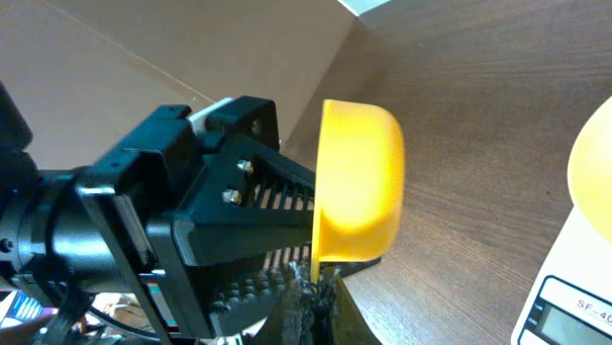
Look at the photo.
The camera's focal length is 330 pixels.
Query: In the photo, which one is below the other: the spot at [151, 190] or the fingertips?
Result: the fingertips
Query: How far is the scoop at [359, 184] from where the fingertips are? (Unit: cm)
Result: 3.1 centimeters
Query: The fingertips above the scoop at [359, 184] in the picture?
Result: no
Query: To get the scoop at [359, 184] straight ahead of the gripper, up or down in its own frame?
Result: up
